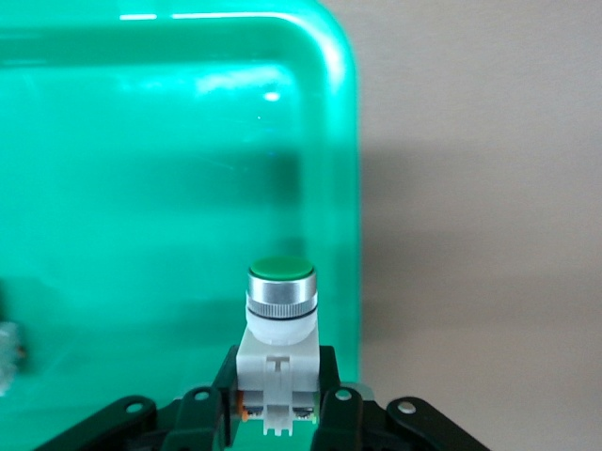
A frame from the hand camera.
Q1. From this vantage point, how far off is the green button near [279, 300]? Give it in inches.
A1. about 5.1 inches

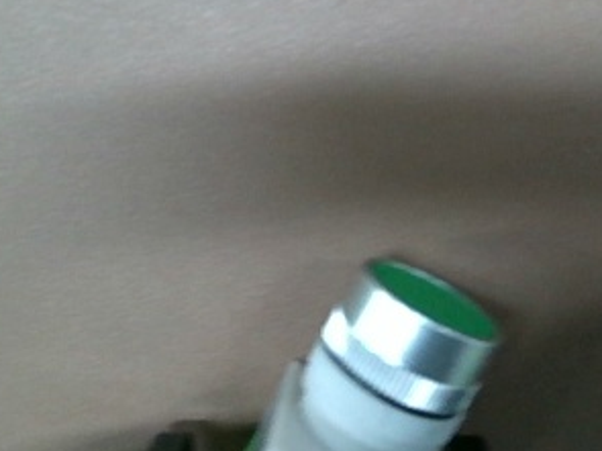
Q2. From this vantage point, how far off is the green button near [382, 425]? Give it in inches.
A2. about 5.2 inches

